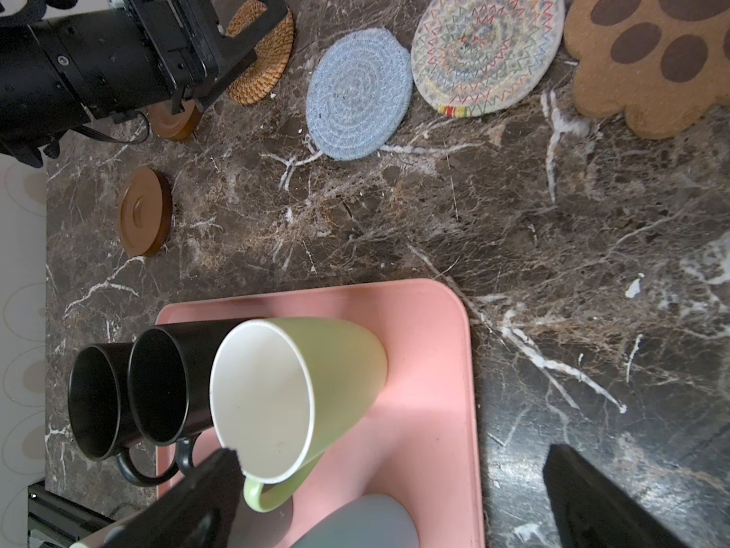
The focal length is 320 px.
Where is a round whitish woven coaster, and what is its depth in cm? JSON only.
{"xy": [483, 44], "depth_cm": 22.6}
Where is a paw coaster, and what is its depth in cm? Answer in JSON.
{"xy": [670, 58], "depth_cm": 18.0}
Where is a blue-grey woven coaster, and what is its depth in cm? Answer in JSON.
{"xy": [360, 89], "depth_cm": 27.3}
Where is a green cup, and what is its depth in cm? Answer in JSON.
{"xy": [316, 389], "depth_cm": 16.1}
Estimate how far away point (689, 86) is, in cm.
17.5
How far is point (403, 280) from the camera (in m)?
0.239
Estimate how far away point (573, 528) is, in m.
0.081
